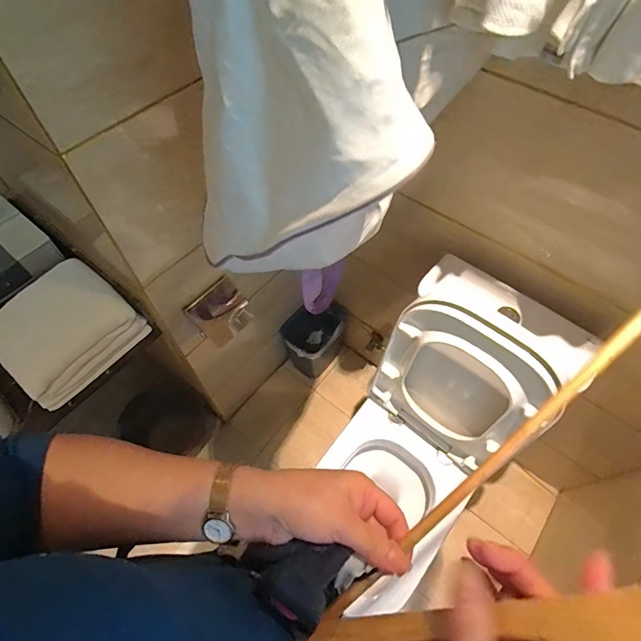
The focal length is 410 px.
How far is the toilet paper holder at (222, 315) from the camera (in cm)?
98.2
